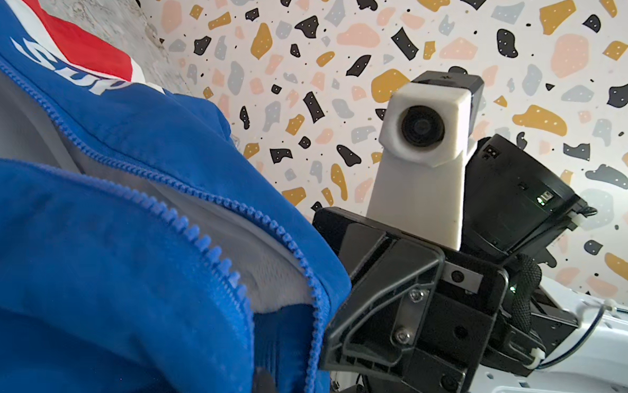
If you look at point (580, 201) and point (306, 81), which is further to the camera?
point (306, 81)

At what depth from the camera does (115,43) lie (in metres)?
0.456

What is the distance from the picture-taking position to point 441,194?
0.643 ft

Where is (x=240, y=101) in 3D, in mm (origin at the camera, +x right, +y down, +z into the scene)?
(-155, -178, 704)

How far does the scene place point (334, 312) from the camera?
137mm

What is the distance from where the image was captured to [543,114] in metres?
0.675

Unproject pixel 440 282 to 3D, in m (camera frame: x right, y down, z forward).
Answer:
(0.062, 0.042, 0.201)

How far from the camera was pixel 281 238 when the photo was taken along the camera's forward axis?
0.367 feet

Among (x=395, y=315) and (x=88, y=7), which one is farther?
(x=88, y=7)

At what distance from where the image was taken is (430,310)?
0.200 m

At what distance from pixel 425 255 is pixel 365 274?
0.035 m

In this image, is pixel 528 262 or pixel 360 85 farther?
pixel 360 85

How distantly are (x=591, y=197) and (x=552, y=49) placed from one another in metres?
0.233

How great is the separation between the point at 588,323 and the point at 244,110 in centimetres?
57.6

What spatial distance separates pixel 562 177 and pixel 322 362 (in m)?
0.675

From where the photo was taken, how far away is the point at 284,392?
0.383 feet

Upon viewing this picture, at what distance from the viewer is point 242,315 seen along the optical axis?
8.1 centimetres
